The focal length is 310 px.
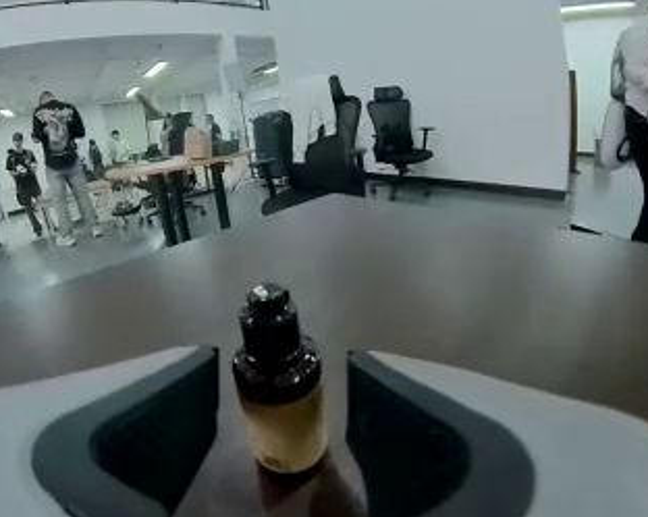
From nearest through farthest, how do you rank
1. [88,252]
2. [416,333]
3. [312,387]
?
[312,387] → [416,333] → [88,252]

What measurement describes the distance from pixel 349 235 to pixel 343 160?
155.7 cm

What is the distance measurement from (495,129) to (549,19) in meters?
1.122

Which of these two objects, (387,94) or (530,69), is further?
(387,94)

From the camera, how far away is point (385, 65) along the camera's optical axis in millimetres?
3066

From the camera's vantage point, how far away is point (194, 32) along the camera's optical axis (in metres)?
3.196

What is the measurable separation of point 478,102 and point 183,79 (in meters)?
5.229

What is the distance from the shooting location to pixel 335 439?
5.30 inches

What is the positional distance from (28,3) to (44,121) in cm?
178.7

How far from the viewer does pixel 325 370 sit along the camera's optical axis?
174mm

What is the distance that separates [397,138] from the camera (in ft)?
10.440

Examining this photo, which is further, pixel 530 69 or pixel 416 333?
pixel 530 69

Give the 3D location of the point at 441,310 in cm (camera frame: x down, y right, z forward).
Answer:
(3.6, 7.9, 21.2)

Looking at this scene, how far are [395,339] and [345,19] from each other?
159.69 inches

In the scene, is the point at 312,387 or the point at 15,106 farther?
the point at 15,106

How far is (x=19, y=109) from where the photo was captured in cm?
375.0

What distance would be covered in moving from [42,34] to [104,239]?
8.143 feet

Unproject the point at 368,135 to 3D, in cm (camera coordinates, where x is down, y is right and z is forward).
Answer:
(-141.5, 54.9, 348.6)

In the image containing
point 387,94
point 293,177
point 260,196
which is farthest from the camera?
point 260,196

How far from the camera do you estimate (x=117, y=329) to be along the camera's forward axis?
0.682 ft

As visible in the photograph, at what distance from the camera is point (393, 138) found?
3179mm

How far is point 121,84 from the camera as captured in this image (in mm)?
4487

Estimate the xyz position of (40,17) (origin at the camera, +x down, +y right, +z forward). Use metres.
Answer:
(-2.534, -3.081, 1.954)
